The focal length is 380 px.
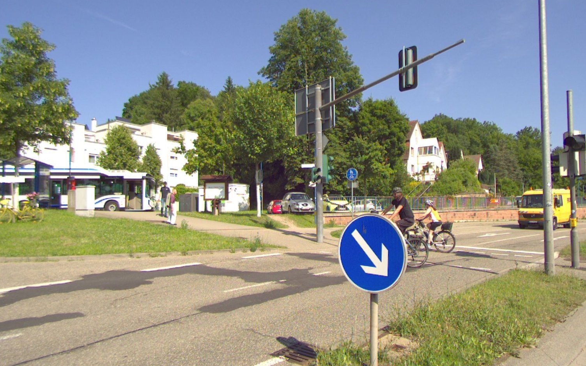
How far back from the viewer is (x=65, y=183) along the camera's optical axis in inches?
848

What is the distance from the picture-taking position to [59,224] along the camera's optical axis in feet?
48.7

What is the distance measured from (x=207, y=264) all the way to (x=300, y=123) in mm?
8813

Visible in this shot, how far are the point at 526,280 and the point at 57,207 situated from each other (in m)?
22.3

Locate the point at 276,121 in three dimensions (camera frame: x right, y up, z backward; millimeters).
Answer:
(-1017, 3596, -23393)

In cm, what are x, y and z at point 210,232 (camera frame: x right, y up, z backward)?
(-321, -188, -1491)

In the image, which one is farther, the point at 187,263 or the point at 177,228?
the point at 177,228

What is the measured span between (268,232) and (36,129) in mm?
11798

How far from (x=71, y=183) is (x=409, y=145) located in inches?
1771

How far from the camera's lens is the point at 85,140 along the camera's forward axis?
5308cm

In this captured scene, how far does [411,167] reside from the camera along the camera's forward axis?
55180 millimetres

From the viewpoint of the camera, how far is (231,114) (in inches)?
874

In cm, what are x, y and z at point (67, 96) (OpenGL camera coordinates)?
(-1024, 374, -1753)

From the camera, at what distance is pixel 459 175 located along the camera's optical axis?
46.2m

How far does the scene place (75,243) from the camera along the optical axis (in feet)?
38.2

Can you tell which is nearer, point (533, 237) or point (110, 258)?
point (110, 258)

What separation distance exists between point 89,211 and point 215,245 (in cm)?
991

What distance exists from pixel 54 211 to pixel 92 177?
24.4ft

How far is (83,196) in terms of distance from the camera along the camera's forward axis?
60.5 ft

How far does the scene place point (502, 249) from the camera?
12871mm

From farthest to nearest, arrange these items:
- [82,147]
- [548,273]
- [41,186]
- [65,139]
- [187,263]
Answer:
1. [82,147]
2. [41,186]
3. [65,139]
4. [187,263]
5. [548,273]

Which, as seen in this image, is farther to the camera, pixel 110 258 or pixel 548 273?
pixel 110 258

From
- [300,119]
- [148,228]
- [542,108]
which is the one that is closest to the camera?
[542,108]
